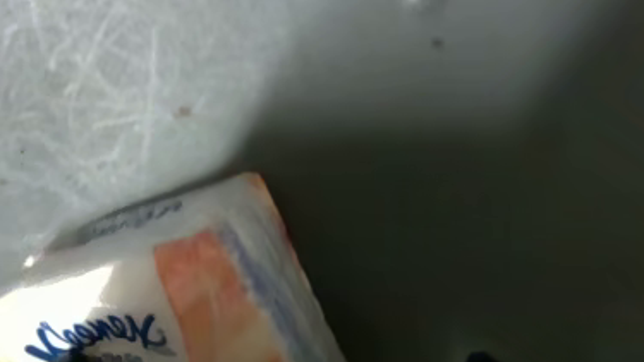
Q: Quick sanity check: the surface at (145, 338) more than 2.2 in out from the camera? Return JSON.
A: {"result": true}
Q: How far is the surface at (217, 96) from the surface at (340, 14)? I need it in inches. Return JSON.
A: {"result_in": 1}
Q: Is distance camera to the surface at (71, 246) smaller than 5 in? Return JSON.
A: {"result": true}
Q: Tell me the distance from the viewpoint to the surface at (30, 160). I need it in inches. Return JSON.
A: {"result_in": 4}
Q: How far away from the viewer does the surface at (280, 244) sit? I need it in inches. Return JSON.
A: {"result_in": 4}
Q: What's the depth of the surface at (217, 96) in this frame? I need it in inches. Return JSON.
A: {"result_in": 4}
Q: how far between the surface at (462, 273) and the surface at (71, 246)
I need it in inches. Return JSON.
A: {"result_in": 3}
